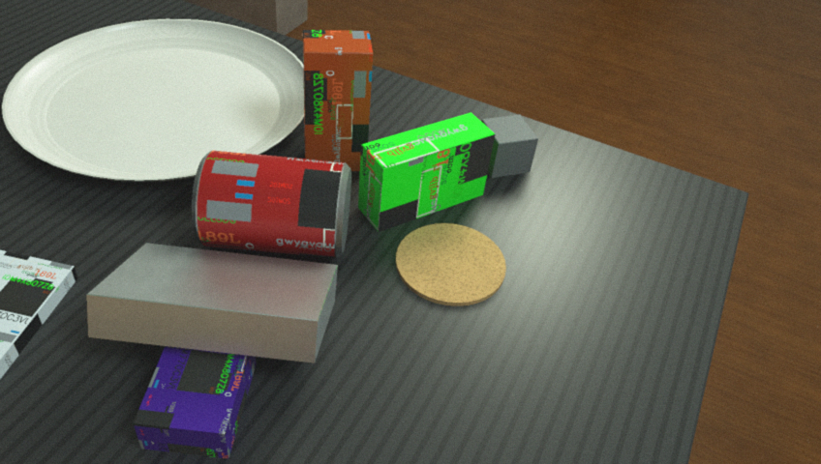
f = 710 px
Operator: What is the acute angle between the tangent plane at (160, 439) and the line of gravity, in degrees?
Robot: 0°.
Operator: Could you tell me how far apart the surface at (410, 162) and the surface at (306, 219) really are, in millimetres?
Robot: 98 mm.
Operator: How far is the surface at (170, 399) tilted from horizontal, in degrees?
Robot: 0°.
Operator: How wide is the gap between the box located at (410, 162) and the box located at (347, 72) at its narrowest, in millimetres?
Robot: 41 mm.
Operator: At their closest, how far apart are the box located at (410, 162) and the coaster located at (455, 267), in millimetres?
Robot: 14 mm.
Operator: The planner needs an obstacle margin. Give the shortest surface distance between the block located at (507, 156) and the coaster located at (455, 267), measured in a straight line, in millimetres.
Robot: 78 mm.
